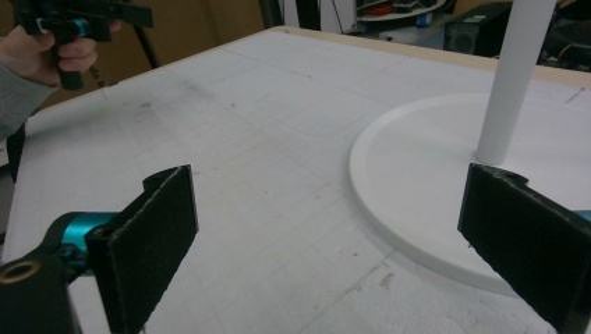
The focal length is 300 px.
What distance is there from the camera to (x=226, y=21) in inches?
74.90

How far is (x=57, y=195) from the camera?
1.003 ft

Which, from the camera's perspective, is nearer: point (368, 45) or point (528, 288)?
point (528, 288)

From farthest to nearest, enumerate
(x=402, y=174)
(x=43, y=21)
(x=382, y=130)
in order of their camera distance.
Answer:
(x=43, y=21) → (x=382, y=130) → (x=402, y=174)

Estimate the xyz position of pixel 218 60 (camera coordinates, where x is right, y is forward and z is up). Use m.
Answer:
(-0.150, 0.589, 0.207)

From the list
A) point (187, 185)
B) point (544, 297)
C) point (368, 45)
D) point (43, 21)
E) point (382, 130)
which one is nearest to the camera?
point (544, 297)

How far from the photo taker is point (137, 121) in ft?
1.382

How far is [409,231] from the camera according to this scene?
0.598 feet

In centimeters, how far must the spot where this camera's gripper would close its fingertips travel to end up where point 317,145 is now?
18.3

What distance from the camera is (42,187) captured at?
0.325 meters

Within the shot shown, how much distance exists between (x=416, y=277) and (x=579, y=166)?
0.461 ft

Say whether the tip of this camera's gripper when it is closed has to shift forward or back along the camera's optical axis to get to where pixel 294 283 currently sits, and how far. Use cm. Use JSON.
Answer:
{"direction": "forward", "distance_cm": 6.8}

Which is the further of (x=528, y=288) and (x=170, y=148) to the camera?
(x=170, y=148)

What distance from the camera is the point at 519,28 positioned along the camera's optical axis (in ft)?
0.537

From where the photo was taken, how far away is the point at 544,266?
0.066 meters

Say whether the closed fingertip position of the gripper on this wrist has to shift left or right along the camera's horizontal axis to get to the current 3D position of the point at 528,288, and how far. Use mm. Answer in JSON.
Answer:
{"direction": "right", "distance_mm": 46}

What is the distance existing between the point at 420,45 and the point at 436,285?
106.20 inches

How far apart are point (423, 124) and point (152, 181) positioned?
0.247 m

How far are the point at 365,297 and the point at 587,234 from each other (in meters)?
0.125

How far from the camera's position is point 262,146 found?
30.9 cm

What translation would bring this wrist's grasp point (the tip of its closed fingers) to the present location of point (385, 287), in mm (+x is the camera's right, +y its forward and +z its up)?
(42, 57, -61)

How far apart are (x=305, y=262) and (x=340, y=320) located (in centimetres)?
4.2

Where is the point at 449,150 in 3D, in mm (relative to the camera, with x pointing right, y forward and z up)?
(121, 236, 12)

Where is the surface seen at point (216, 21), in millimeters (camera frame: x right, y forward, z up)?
(-485, 1871, 900)

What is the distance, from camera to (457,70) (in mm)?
372

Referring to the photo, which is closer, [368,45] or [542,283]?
[542,283]

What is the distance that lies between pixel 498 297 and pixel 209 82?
0.468 m
